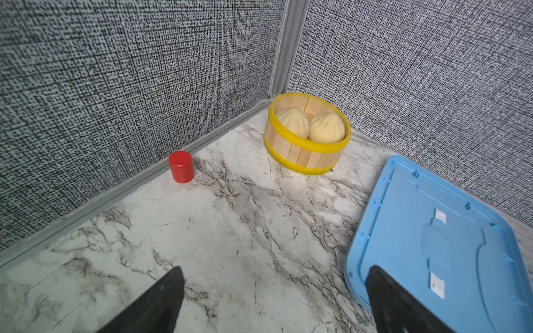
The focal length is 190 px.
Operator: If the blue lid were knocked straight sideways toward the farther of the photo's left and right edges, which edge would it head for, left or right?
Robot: left
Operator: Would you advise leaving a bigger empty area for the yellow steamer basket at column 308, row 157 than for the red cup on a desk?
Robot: yes
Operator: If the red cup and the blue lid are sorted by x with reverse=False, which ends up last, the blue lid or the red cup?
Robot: the blue lid
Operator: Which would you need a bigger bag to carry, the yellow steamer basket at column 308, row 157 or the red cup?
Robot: the yellow steamer basket
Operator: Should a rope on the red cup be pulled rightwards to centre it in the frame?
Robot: yes
